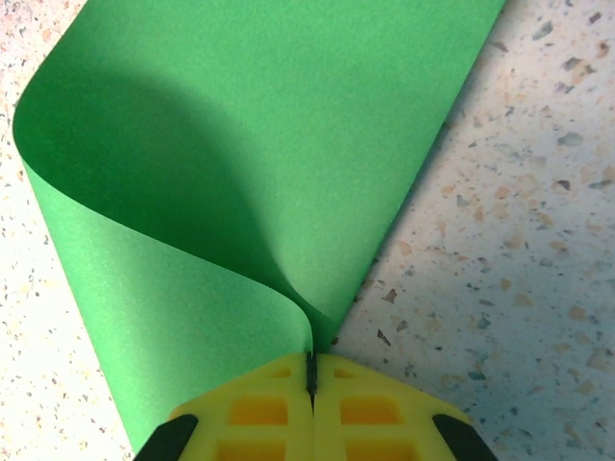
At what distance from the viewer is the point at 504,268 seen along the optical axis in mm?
76

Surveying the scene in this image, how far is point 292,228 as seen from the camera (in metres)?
0.089

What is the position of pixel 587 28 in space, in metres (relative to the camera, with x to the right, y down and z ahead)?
(0.050, -0.037, 0.066)

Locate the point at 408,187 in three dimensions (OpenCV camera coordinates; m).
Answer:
(0.021, -0.010, 0.080)

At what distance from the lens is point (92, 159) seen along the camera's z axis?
0.104 m

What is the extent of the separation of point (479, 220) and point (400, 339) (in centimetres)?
3.2

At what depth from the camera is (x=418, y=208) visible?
0.081m

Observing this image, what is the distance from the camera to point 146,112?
10.0 centimetres

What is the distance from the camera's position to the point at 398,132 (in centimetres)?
7.9

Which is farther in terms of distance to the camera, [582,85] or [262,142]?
[262,142]

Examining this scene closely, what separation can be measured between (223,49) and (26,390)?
0.486ft

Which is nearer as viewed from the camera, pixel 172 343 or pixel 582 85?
pixel 582 85

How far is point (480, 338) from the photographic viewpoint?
79 millimetres

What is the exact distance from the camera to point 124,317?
0.090 meters

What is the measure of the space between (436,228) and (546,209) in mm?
20

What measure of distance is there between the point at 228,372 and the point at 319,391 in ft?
0.103
